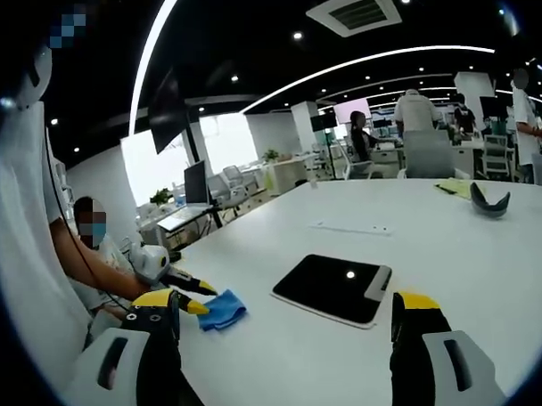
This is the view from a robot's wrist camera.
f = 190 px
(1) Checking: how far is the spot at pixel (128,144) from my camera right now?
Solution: 3.17 metres
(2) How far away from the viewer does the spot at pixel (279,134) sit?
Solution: 5.85 metres
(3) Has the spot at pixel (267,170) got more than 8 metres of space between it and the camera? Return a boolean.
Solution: false
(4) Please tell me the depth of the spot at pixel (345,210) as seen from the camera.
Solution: 0.69 metres
